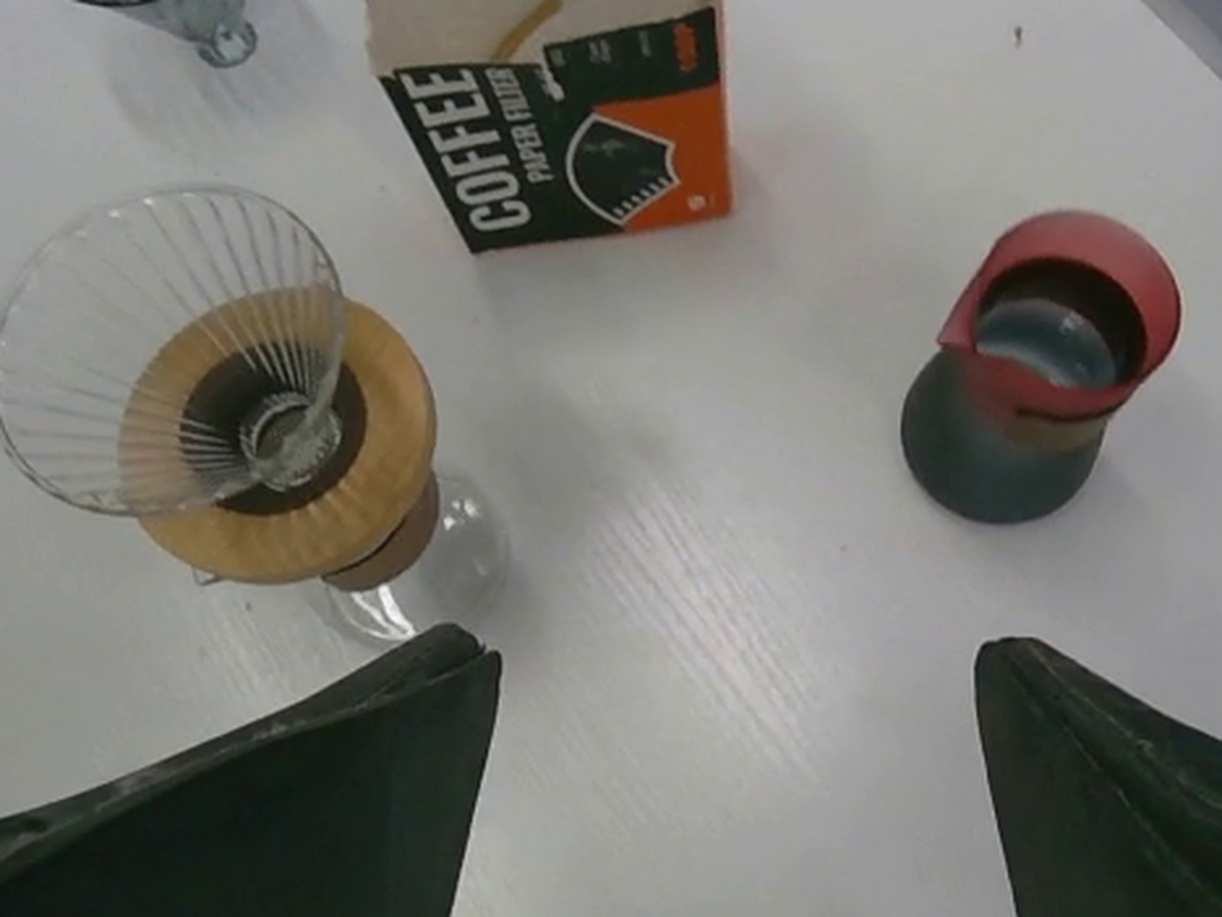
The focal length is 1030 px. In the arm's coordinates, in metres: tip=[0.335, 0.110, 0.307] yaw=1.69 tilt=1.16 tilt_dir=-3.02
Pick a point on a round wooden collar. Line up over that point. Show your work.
Round wooden collar: pixel (296, 544)
Spot straight below the gripper: (743, 771)
Gap right in the image ≈ -0.138 m
Gap up in the image ≈ 0.059 m
Image right, in the arm's axes = (cos(yaw), sin(yaw)) = (cos(1.69), sin(1.69)) = (-0.119, 0.993)
Image up, in the arm's axes = (-sin(yaw), cos(yaw)) = (-0.993, -0.119)
Move = gap right * image right + gap up * image up = -0.138 * (-0.119, 0.993) + 0.059 * (-0.993, -0.119) = (-0.042, -0.144) m
Target = tip + move = (0.335, 0.110) + (-0.042, -0.144) = (0.293, -0.034) m
Length of the move = sqrt((-0.042)^2 + (-0.144)^2) = 0.150 m
Lined up before the move (within 0.02 m)? 0.150 >= 0.02, so no
